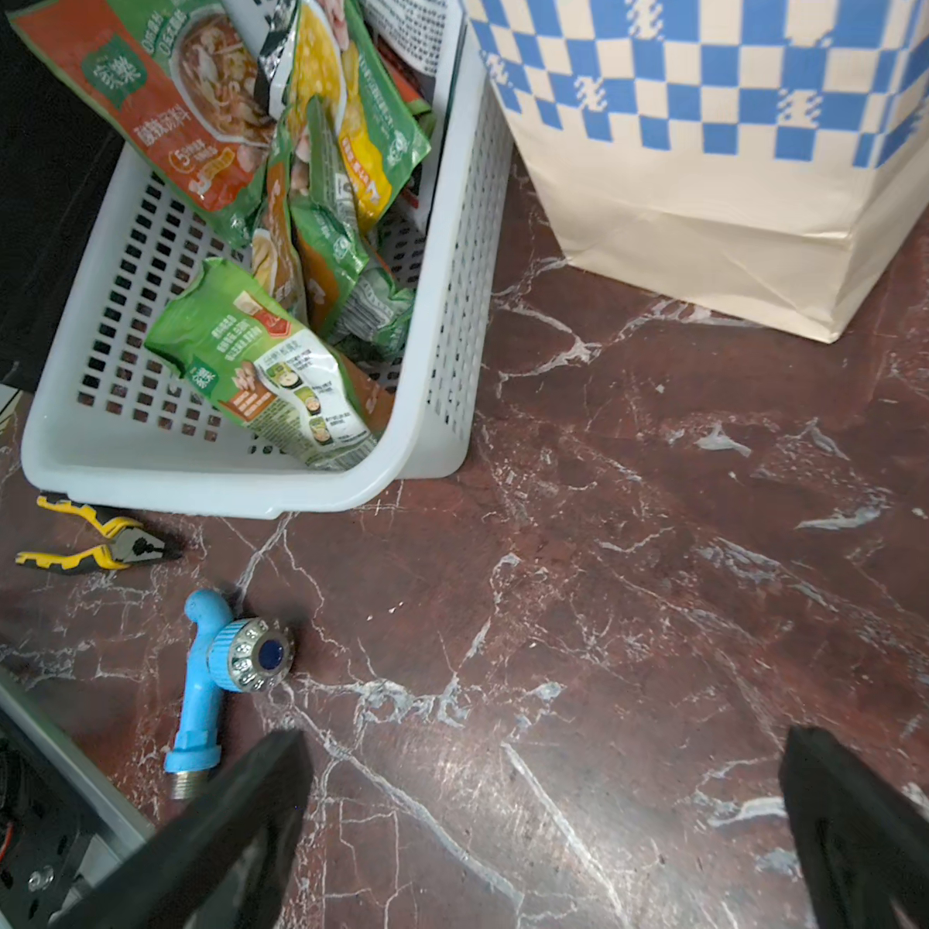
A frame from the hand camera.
[request] Moving forward 0.3 m along where it's aimed, does the hand stay short of the white perforated plastic basket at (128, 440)? Answer in JSON.
[reply] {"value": false}
[request] What's the camera depth reading for the blue-checkered paper bag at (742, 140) in m? Answer in JSON.
[reply] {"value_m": 0.171}
[request] Measure how far the blue-checkered paper bag sits above or below the gripper's centerline in the wrist view. I need it in m. Answer in JSON. Count down as positive.
[reply] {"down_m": -0.098}
[request] What lateral offset separates the blue-checkered paper bag from the gripper's fingertips in m? Answer in JSON. Use signs: + is right.
[reply] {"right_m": 0.065}
[request] Would the gripper have to move left or right to meet the white perforated plastic basket? Answer in JSON.
[reply] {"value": "left"}
